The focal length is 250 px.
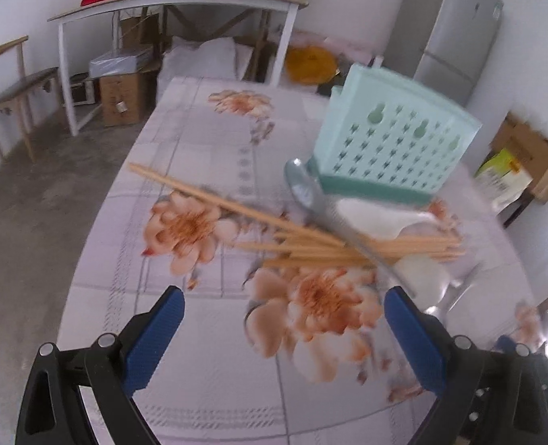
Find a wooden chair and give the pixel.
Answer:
(11, 88)

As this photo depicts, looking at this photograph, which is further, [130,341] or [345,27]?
[345,27]

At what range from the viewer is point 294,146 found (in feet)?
1.062

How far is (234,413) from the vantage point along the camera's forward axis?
11.3cm

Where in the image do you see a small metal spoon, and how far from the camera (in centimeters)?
(310, 193), 24.0 centimeters

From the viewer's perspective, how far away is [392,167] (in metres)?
0.248

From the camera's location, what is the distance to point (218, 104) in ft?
1.213

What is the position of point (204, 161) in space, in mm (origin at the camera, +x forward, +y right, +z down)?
(264, -78, -68)

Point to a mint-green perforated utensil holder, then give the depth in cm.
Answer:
[394,140], 22.1 cm

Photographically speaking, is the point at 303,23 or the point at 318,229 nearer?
the point at 318,229

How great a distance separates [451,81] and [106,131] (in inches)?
90.10

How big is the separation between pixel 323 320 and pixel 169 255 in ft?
0.416

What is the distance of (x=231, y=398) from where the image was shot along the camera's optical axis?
0.391 ft

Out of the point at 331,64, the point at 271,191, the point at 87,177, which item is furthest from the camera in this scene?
the point at 331,64

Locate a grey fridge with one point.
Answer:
[451, 23]

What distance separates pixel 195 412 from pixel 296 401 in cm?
6.2

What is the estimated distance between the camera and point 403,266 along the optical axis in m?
0.200

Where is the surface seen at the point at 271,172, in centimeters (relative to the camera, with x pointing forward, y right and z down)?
(27.3, -0.3, -5.6)

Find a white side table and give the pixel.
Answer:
(177, 0)

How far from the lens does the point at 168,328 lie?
0.287ft

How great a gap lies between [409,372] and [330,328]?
7.8 centimetres

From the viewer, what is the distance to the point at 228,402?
117 mm
